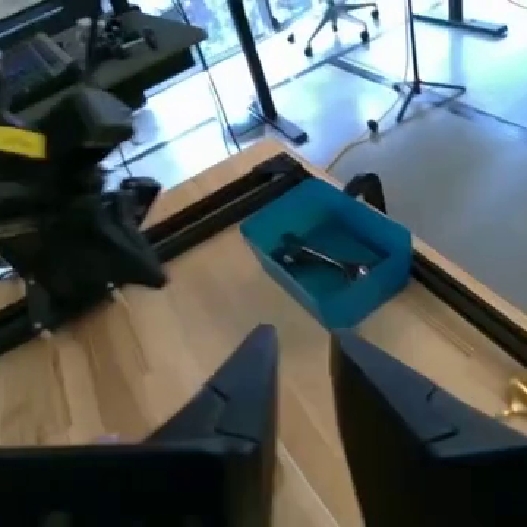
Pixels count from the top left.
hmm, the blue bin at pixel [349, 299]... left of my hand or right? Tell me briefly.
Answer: The blue bin? right.
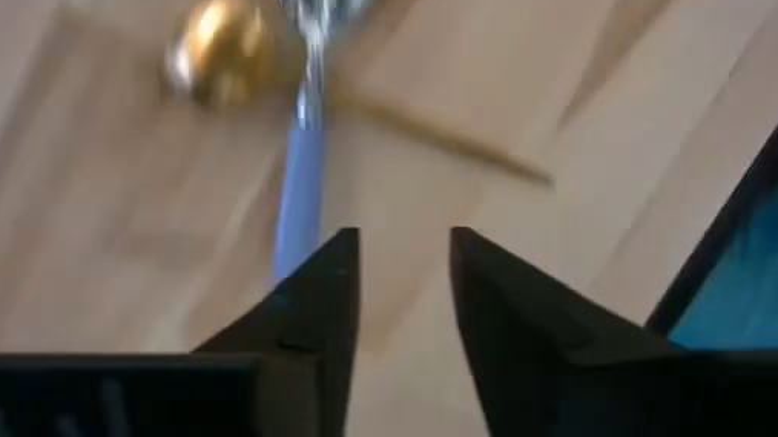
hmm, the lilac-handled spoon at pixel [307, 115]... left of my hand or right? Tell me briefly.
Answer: The lilac-handled spoon at pixel [307, 115]? left.
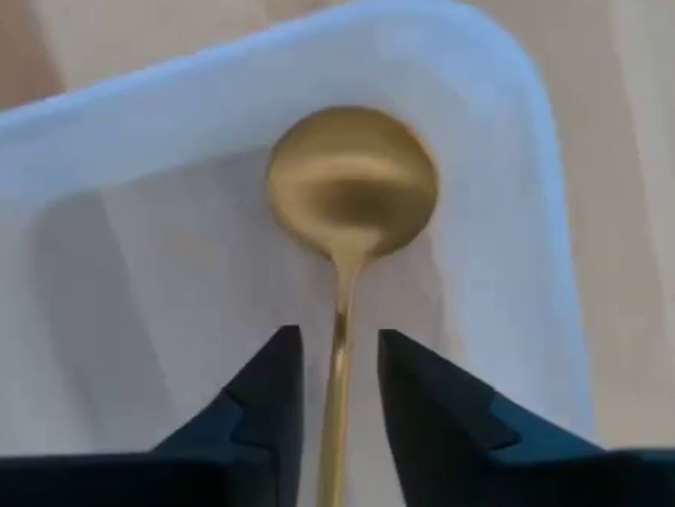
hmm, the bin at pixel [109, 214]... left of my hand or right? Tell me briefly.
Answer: The bin at pixel [109, 214]? left.
